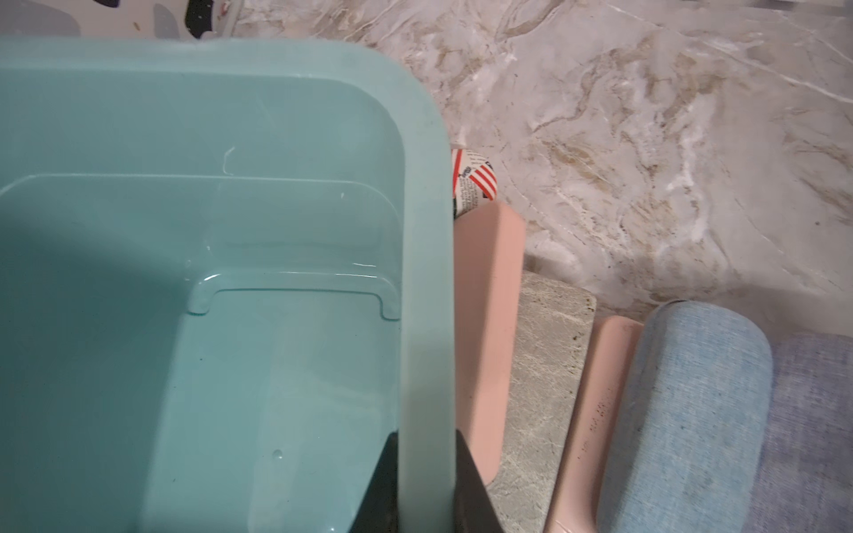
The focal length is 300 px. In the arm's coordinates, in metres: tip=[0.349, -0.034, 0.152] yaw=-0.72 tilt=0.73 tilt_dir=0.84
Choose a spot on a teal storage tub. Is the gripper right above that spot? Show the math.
Teal storage tub: at (424, 208)
Where the gripper would land: (421, 446)
Offset right in the picture ≈ 0.000 m
Offset up in the picture ≈ 0.060 m
Picture right, in the arm's axes = (cos(yaw), sin(yaw)) = (cos(-0.72), sin(-0.72)) = (0.752, -0.659)
Picture up, in the arm's axes = (-sin(yaw), cos(yaw)) = (0.659, 0.752)
Move = offset right * picture right + offset up * picture up = 0.000 * (0.752, -0.659) + 0.060 * (0.659, 0.752) = (0.040, 0.045) m
Goal = tip + move = (0.349, -0.034) + (0.040, 0.045) = (0.389, 0.011) m
Length of the move = sqrt(0.040^2 + 0.045^2) = 0.060 m
Lined up (within 0.02 m)? 0.060 >= 0.02, so no
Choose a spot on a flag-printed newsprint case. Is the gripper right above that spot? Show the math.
Flag-printed newsprint case: at (476, 180)
Where the gripper would land: (421, 446)
Offset right in the picture ≈ 0.043 m
Offset up in the picture ≈ 0.150 m
Picture right, in the arm's axes = (cos(yaw), sin(yaw)) = (cos(-0.72), sin(-0.72)) = (0.752, -0.659)
Picture up, in the arm's axes = (-sin(yaw), cos(yaw)) = (0.659, 0.752)
Move = offset right * picture right + offset up * picture up = 0.043 * (0.752, -0.659) + 0.150 * (0.659, 0.752) = (0.131, 0.084) m
Goal = tip + move = (0.349, -0.034) + (0.131, 0.084) = (0.480, 0.050) m
Length of the move = sqrt(0.131^2 + 0.084^2) = 0.156 m
Lined up (within 0.02 m)? 0.156 >= 0.02, so no
